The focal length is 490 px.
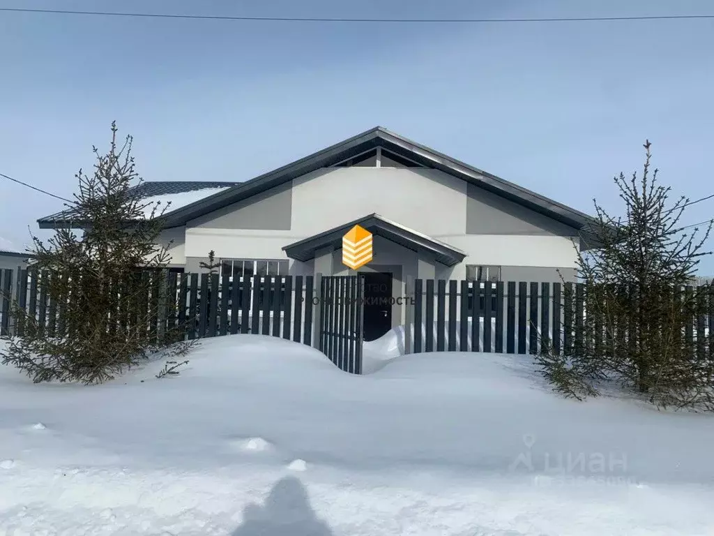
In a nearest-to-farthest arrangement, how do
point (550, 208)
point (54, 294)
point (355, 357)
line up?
point (54, 294) < point (355, 357) < point (550, 208)

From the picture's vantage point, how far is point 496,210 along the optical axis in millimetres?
13555

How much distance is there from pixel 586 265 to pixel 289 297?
16.6ft

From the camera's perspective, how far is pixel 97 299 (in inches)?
233

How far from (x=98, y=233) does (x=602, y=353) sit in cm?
627

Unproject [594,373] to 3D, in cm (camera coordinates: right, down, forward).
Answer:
(289, 129, 593)

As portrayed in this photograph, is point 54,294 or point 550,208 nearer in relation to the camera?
point 54,294

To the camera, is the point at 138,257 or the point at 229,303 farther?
the point at 229,303

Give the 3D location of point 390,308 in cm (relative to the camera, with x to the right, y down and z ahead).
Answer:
(97, 117, 1429)

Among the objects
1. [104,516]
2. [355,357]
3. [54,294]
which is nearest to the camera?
[104,516]

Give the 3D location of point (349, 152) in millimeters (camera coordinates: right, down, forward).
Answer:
(-206, -3254, 13750)

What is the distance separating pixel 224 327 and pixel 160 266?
2314 mm

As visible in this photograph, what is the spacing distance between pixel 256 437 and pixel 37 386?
3507 millimetres

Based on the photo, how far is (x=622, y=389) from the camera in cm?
581

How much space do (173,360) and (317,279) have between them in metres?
3.32

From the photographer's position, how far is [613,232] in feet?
20.4

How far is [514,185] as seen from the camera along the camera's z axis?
1248cm

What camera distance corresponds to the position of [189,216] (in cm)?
1356

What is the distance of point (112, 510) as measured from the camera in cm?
301

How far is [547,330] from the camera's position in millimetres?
8523

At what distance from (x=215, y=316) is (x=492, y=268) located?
803 cm

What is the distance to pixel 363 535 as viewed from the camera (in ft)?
9.25

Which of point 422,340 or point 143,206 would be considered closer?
point 143,206
